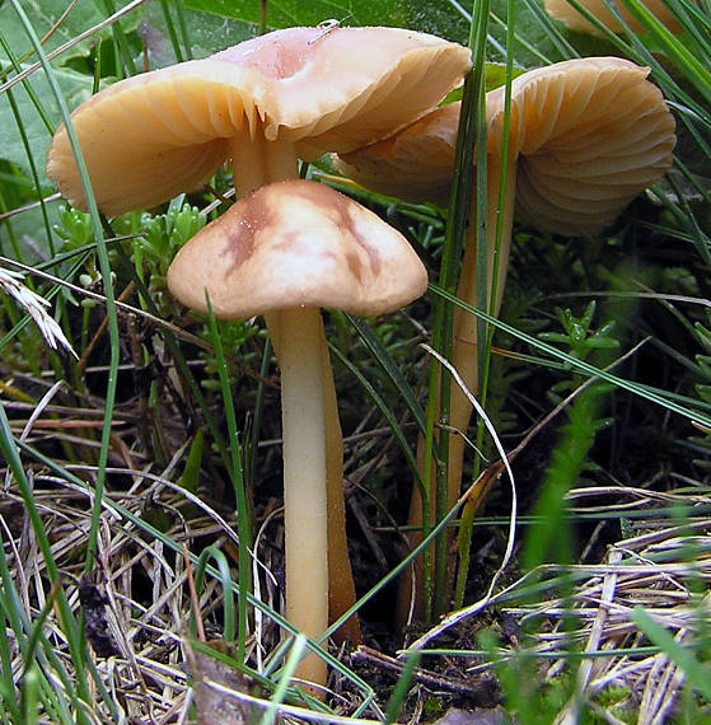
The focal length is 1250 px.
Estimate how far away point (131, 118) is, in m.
0.13
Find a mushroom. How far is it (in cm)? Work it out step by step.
Position in the image: (261, 141)
Opposite edges: (266, 34), (347, 635)
Apparent span = √((347 - 266)² + (635 - 34)²) = 606 px
True span ≈ 6.7 cm
Distance from the camera = focal length · true span / apparent span = 1250 · 6.7 / 606 = 13.8 cm
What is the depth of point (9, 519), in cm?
16.6
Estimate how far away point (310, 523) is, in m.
0.14
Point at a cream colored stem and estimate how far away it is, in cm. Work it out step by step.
Position in the image: (341, 579)
Opposite edges: (261, 140), (360, 640)
Apparent span = √((360 - 261)² + (640 - 140)²) = 510 px
True span ≈ 6.2 cm
Distance from the camera = focal length · true span / apparent span = 1250 · 6.2 / 510 = 15.2 cm
